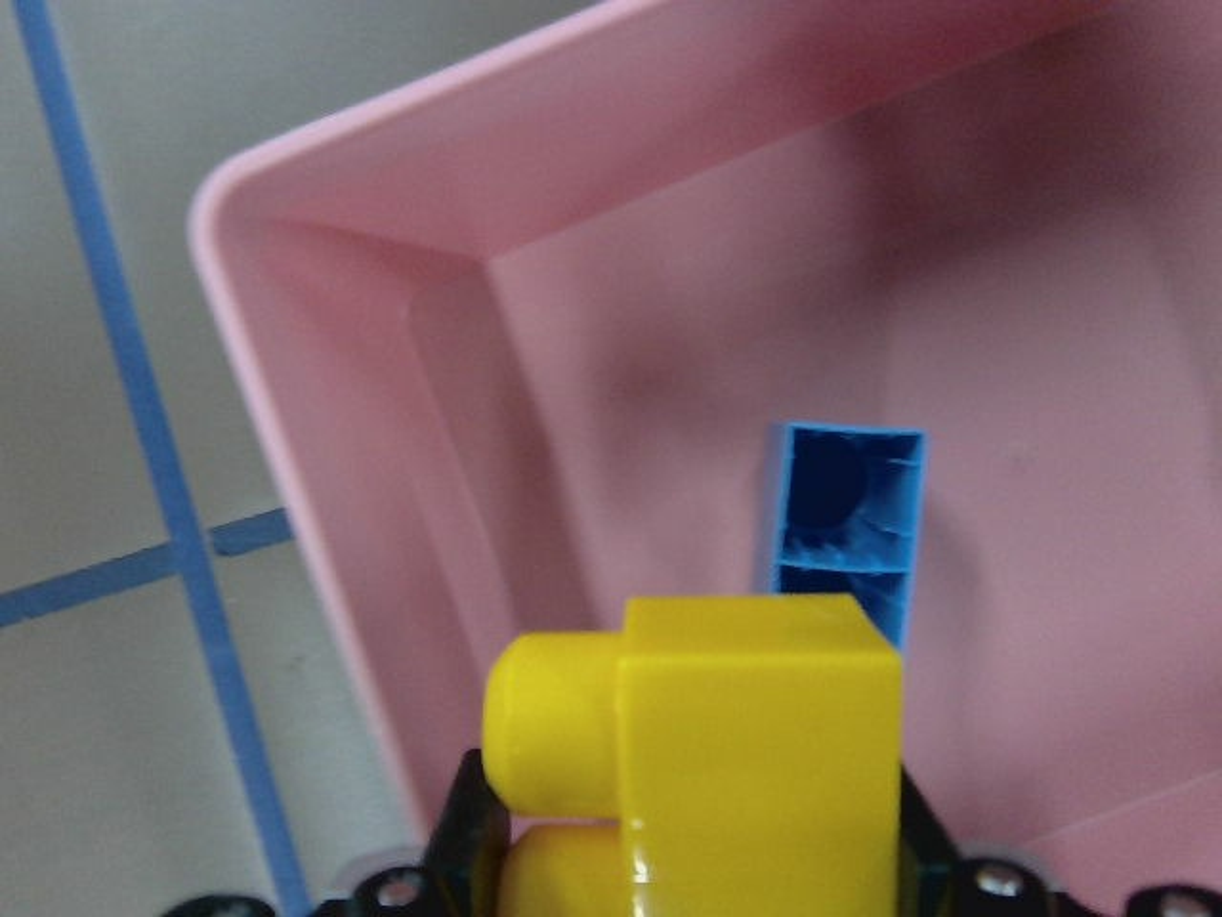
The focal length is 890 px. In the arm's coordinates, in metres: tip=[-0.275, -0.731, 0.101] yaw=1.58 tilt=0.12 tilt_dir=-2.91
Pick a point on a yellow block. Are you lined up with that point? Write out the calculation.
Yellow block: pixel (734, 736)
Going straight down, the gripper lands at: (684, 779)
Error right in the picture ≈ 0.006 m
Error up in the picture ≈ 0.018 m
Picture right, in the arm's axes = (cos(yaw), sin(yaw)) = (cos(1.58), sin(1.58)) = (-0.009, 1.000)
Picture up, in the arm's axes = (-sin(yaw), cos(yaw)) = (-1.000, -0.009)
Move = error right × picture right + error up × picture up = 0.006 × (-0.009, 1.000) + 0.018 × (-1.000, -0.009) = (-0.018, 0.006) m
Target = tip + move = (-0.275, -0.731) + (-0.018, 0.006) = (-0.293, -0.725) m
Length of the move = √((-0.018)² + 0.006²) = 0.019 m
Lined up (within 0.02 m)? 0.019 < 0.02, so yes
